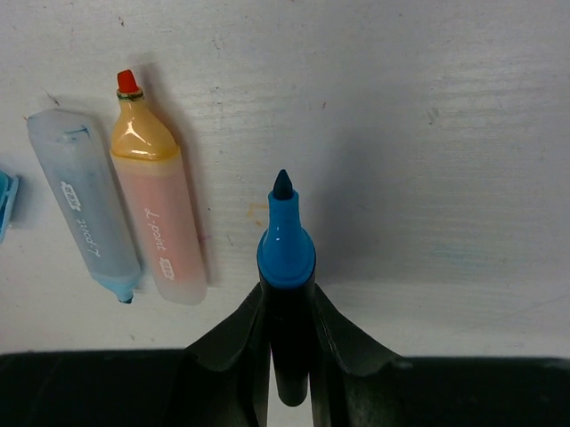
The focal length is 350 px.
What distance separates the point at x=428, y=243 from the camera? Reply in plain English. The point at x=428, y=243 lies at roughly 12.9 centimeters from the camera.
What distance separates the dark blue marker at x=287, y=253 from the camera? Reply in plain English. The dark blue marker at x=287, y=253 lies at roughly 9.8 centimeters from the camera.
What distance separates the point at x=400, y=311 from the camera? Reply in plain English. The point at x=400, y=311 lies at roughly 15.7 centimeters from the camera.
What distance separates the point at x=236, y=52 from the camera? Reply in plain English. The point at x=236, y=52 lies at roughly 9.9 centimeters from the camera.
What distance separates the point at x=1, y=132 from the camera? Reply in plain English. The point at x=1, y=132 lies at roughly 13.5 centimeters from the camera.
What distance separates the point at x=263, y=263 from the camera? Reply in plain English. The point at x=263, y=263 lies at roughly 10.2 centimeters from the camera.
